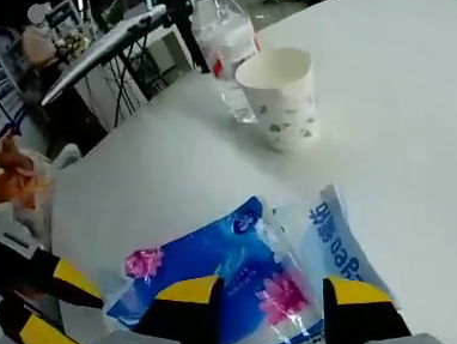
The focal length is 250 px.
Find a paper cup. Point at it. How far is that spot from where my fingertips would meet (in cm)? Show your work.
Where the fingertips would meet: at (286, 262), depth ≈ 12.8 cm
Paper cup: at (286, 115), depth ≈ 19.9 cm
Forward = object depth − fingertip depth = 19.9 − 12.8 = 7.1 cm
Right of the fingertips ≈ 0.5 cm
Down from the fingertips ≈ -9.0 cm
Total distance = √(forward² + right² + down²) = √(7.1² + 0.5² + (-9.0)²) = 11.5 cm
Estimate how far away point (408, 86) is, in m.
0.259
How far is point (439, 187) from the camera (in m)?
0.168
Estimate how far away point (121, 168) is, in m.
0.310
